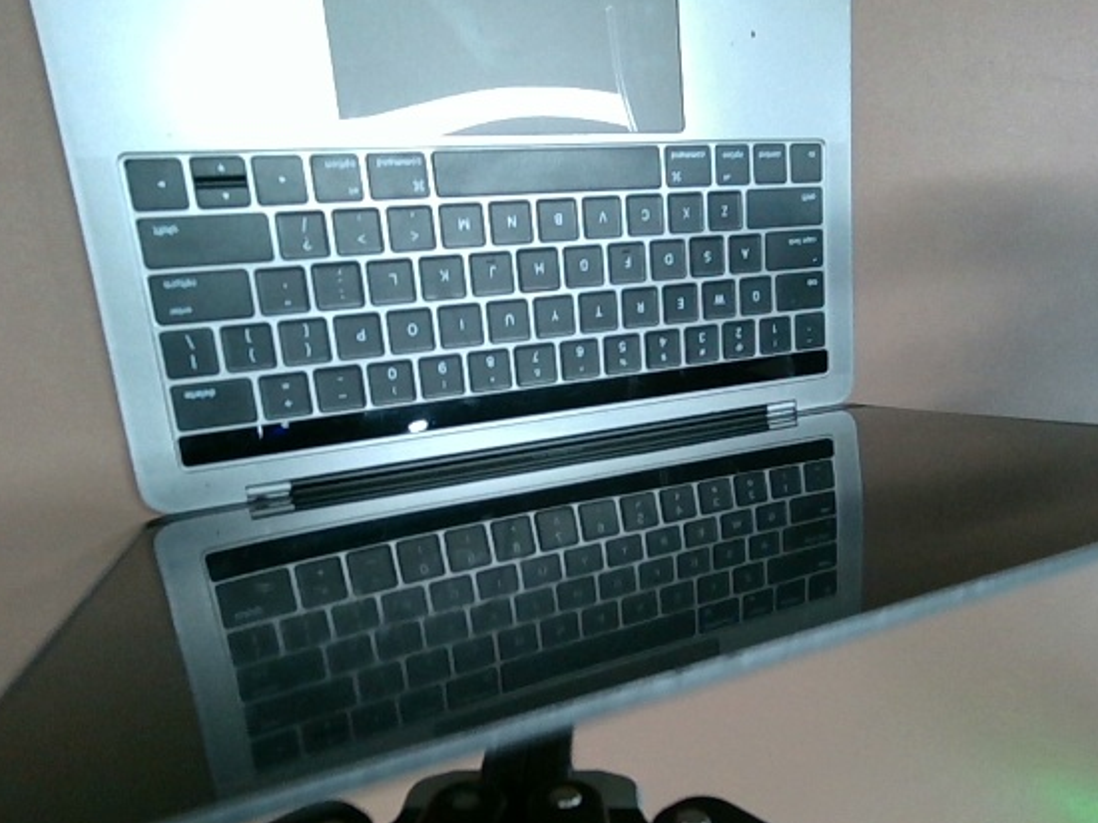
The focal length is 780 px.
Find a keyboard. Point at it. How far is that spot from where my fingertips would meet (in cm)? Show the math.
Where the fingertips would meet: at (537, 739), depth ~ 16.4 cm
Keyboard: at (329, 287), depth ~ 27.8 cm
Forward = object depth - fingertip depth = 27.8 - 16.4 = 11.4 cm
Right of the fingertips ~ -8.2 cm
Down from the fingertips ~ -12.0 cm
Straight-line distance = sqrt(forward**2 + right**2 + down**2) = sqrt(11.4**2 + (-8.2)**2 + (-12.0)**2) = 18.5 cm
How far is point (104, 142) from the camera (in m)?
0.24
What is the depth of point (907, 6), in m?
0.35
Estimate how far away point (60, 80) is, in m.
0.24
